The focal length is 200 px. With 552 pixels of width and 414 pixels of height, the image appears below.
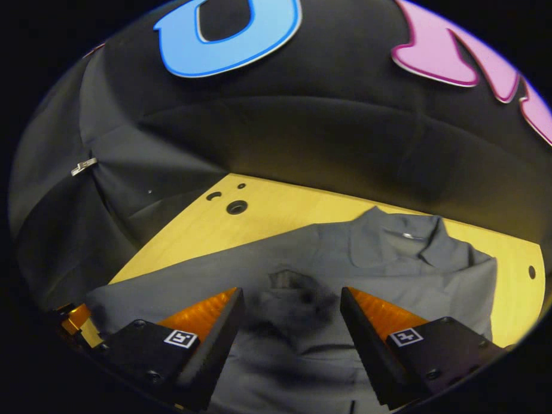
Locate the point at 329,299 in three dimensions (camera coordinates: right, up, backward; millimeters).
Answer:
(77, -155, -244)

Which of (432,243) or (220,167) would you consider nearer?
(432,243)

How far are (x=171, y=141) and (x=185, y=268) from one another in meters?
0.417

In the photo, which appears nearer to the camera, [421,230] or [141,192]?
[421,230]

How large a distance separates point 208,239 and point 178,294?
0.151 m

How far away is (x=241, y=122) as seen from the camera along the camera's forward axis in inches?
13.33

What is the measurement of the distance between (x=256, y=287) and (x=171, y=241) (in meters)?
0.241

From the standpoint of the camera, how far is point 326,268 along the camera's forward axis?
29.4cm

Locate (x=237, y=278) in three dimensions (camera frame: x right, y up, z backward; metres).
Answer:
(-0.065, -0.135, -0.296)

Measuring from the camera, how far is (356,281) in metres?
0.263

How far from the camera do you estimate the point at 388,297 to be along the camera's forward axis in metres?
0.225

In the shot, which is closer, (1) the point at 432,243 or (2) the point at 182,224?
(1) the point at 432,243

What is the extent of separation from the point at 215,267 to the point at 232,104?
33.7 centimetres

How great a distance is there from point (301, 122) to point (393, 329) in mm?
323

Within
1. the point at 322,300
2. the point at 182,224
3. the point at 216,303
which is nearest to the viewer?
the point at 216,303

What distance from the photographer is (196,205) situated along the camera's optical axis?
49.9 cm

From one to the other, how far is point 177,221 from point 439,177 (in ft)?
1.933

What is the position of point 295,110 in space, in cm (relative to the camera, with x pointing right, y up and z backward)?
(2.9, 17.5, -26.9)

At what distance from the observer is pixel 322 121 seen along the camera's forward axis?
0.881 feet

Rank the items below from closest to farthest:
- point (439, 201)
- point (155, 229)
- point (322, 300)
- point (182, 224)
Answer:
point (322, 300) → point (439, 201) → point (182, 224) → point (155, 229)

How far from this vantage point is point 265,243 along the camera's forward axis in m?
0.355

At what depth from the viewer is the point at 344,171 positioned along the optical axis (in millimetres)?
358

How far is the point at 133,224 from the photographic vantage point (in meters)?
0.614
